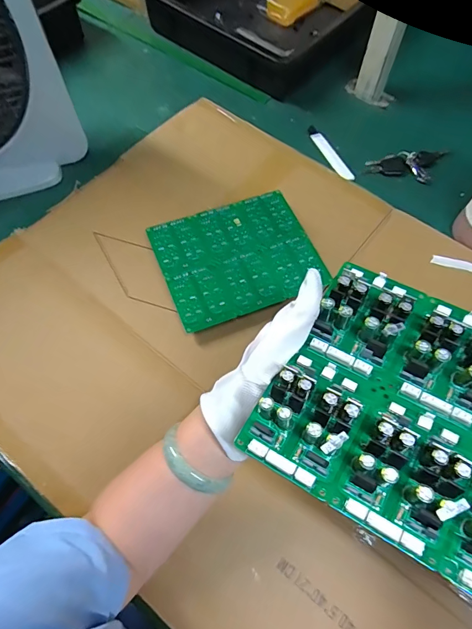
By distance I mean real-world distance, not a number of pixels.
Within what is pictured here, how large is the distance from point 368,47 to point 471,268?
413 millimetres

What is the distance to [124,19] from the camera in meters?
0.835

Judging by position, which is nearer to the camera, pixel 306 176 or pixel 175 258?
pixel 175 258

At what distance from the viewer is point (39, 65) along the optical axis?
510 millimetres

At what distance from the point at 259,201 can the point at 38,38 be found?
33.3 centimetres

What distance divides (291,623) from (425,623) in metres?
0.132

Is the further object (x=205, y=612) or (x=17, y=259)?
(x=17, y=259)

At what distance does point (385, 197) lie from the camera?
0.609m

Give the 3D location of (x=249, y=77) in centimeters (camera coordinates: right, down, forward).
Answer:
(2.5, -44.1, 74.5)

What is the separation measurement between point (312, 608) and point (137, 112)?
2.603ft

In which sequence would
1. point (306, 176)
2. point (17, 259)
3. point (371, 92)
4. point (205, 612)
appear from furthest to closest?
point (371, 92), point (306, 176), point (17, 259), point (205, 612)

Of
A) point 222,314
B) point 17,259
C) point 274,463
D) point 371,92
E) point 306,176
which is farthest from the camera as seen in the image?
point 371,92

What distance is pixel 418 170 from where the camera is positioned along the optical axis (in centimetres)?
63.0

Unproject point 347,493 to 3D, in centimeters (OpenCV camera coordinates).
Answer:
(7.0, 11.2, 22.3)

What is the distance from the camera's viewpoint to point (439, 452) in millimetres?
217

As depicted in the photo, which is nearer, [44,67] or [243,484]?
[243,484]

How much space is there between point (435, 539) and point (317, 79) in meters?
0.765

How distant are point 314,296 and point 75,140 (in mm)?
532

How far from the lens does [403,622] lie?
34.0 cm

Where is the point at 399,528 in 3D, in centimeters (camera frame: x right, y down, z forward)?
(9.8, 12.8, 21.1)

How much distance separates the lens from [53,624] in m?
0.206

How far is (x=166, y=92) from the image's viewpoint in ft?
2.419

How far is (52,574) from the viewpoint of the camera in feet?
0.757
